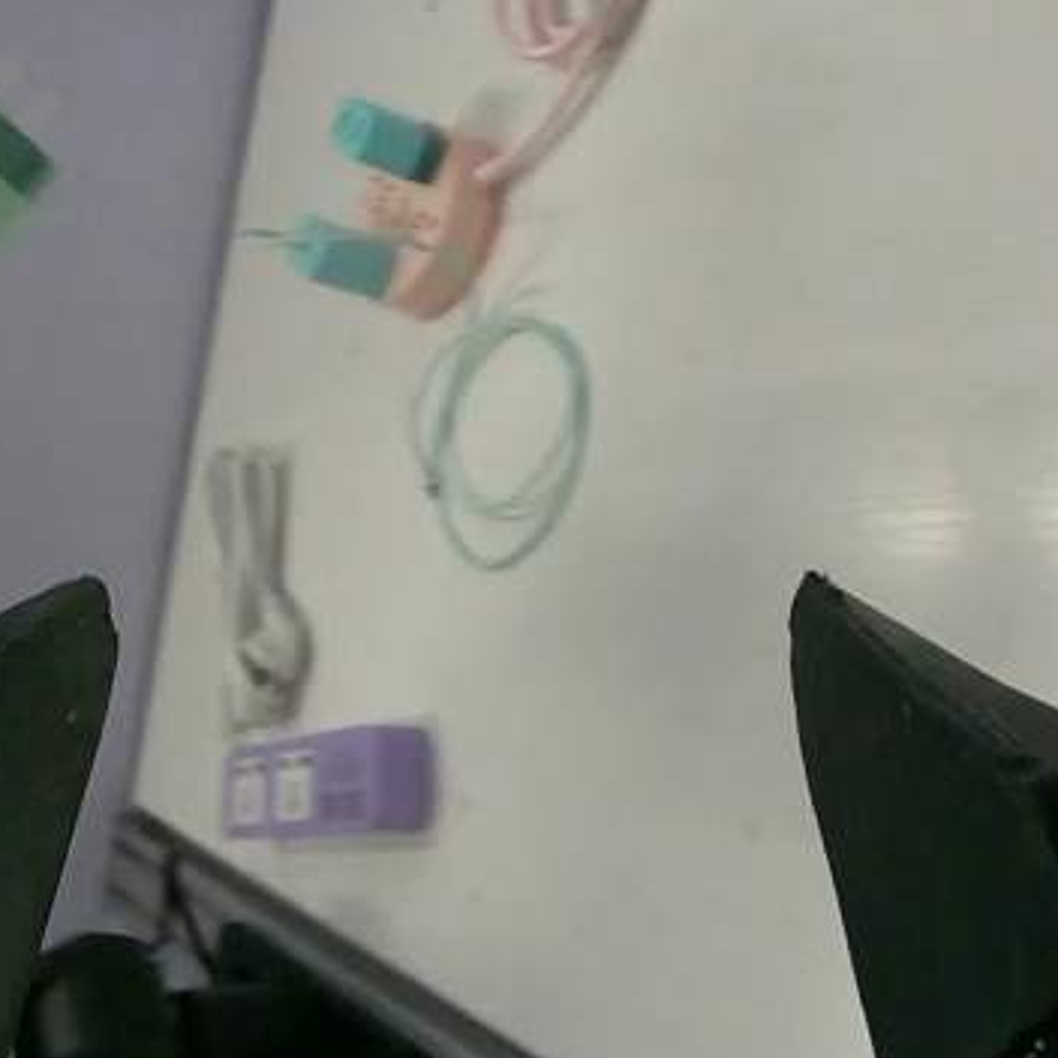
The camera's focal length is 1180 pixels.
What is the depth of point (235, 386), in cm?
82.3
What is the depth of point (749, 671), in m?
0.415
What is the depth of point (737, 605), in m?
0.425
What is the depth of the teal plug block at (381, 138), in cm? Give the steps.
Actual span ≈ 5.7 cm
Edge pixels: (335, 120), (441, 162)
Apparent span = sqrt((441 - 335)^2 + (162 - 120)^2) = 114 px
Depth = focal length * actual span / apparent span = 1180 * 5.7 / 114 = 59.0 cm
